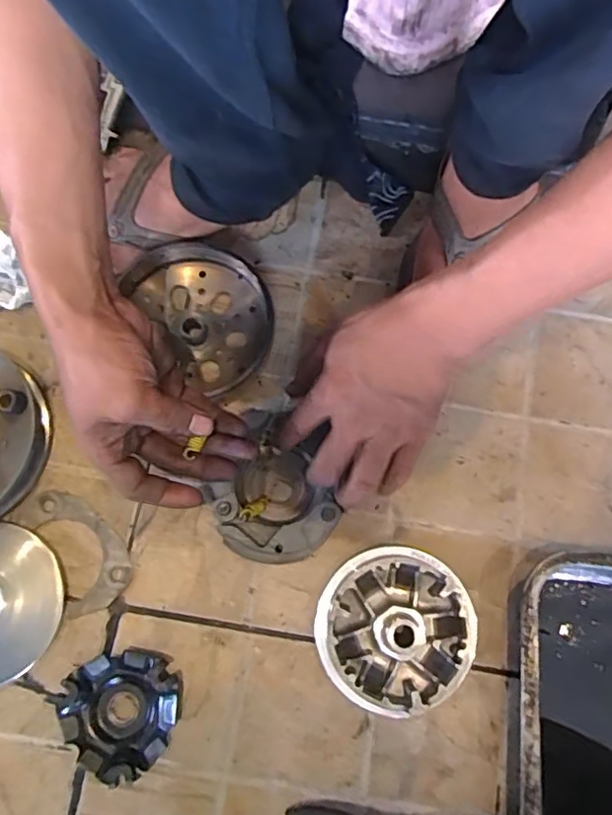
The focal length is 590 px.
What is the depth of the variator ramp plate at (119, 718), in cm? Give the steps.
Endpoints: (128, 648), (127, 783)
Real span: about 9.8 cm
Span in pixels = sqrt((128 - 127)^2 + (783 - 648)^2) = 135 px
Distance from the camera = focal length * real span / span in pixels = 590 * 9.8 / 135 = 42.8 cm
